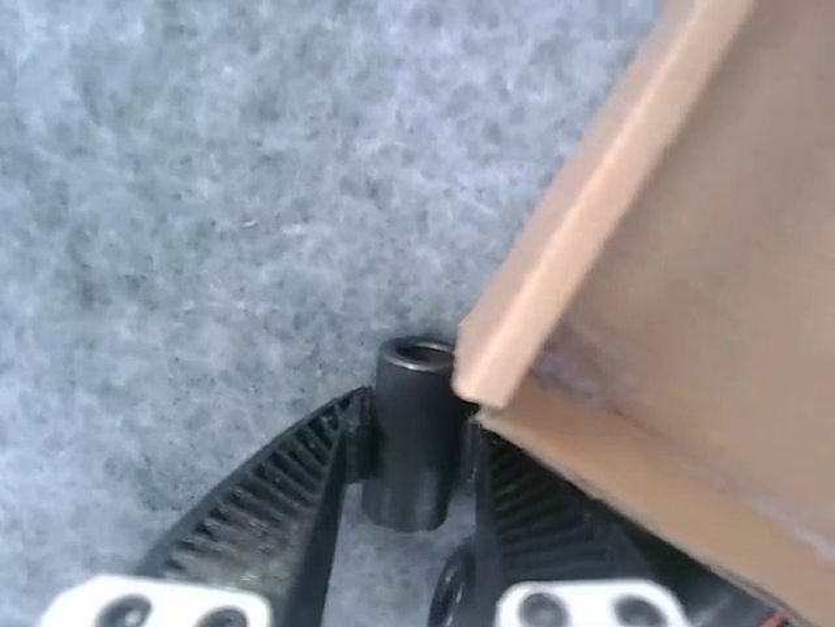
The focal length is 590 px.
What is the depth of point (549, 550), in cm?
8.6
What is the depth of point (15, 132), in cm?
14.1
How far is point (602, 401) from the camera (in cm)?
14.1
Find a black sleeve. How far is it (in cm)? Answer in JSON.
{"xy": [411, 451], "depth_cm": 12.4}
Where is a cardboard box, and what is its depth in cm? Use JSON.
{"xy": [652, 276], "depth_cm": 13.4}
